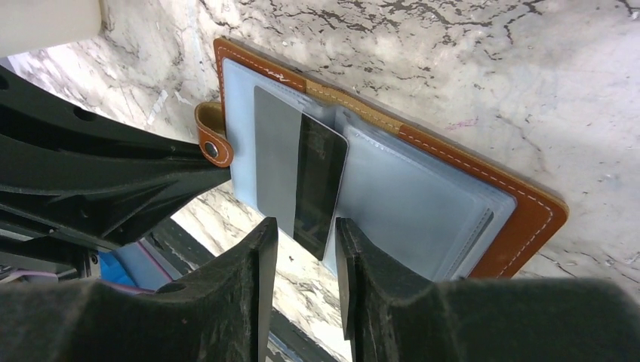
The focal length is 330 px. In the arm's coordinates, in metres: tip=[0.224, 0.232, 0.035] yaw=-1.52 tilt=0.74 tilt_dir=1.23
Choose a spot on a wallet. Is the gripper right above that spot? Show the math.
Wallet: pixel (330, 160)
Where the gripper would land: (324, 210)
Error right in the picture ≈ 0.003 m
Error up in the picture ≈ 0.029 m
Picture right, in the arm's axes = (cos(yaw), sin(yaw)) = (cos(-1.52), sin(-1.52)) = (0.051, -0.999)
Picture up, in the arm's axes = (-sin(yaw), cos(yaw)) = (0.999, 0.051)
Move = error right × picture right + error up × picture up = 0.003 × (0.051, -0.999) + 0.029 × (0.999, 0.051) = (0.029, -0.002) m
New position = tip + move = (0.224, 0.232) + (0.029, -0.002) = (0.253, 0.230) m
Length of the move = √(0.029² + (-0.002)²) = 0.029 m
Lined up (within 0.02 m)? 0.029 ≥ 0.02, so no
